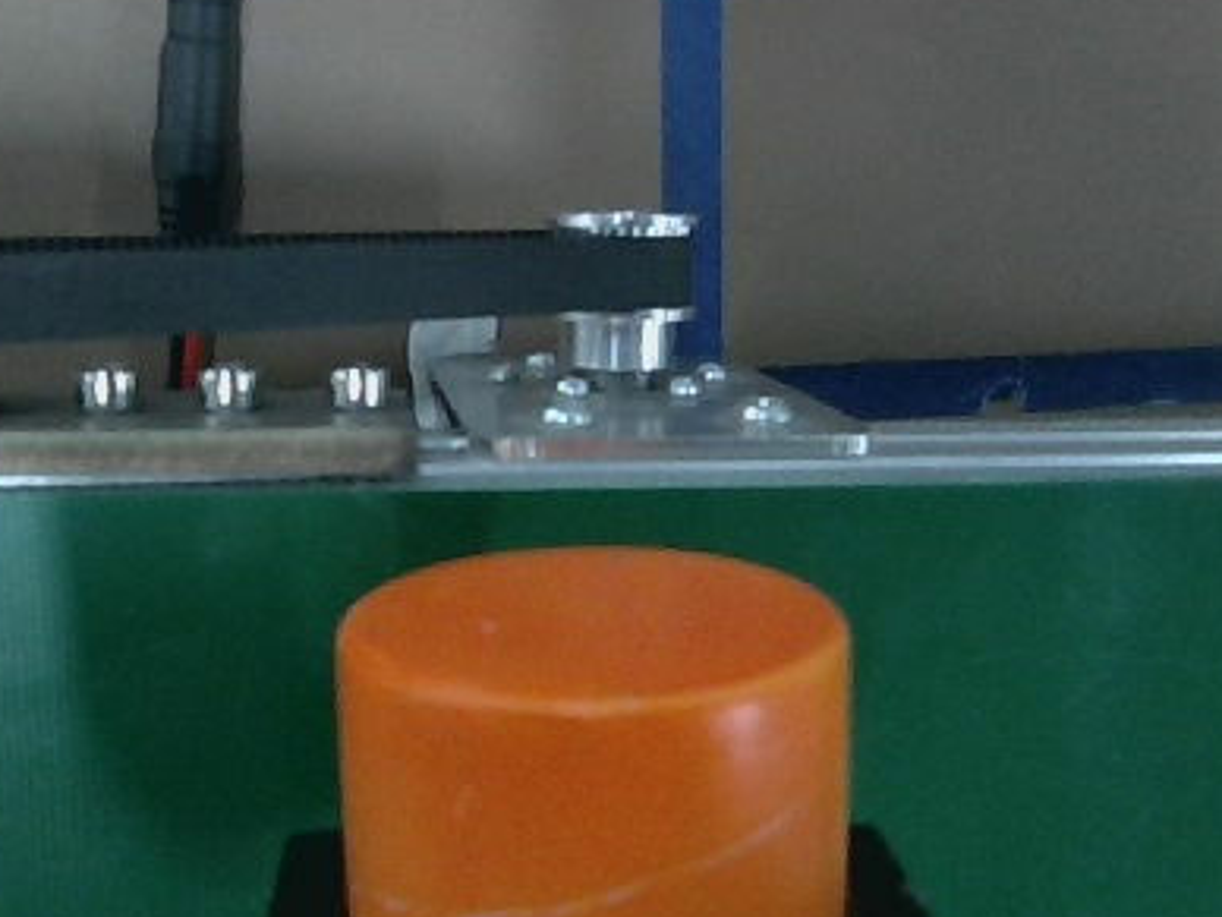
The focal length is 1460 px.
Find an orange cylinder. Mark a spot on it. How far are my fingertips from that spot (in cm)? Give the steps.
Where the fingertips would meet: at (578, 911), depth ≈ 16.0 cm
Orange cylinder: at (593, 742), depth ≈ 11.6 cm
Forward = object depth − fingertip depth = 11.6 − 16.0 = -4.4 cm
Right of the fingertips ≈ -0.2 cm
Down from the fingertips ≈ -2.9 cm
Straight-line distance = √(forward² + right² + down²) = √((-4.4)² + (-0.2)² + (-2.9)²) = 5.3 cm
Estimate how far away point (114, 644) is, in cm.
16.2
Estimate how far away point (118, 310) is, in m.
0.166
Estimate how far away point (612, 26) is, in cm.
22.9
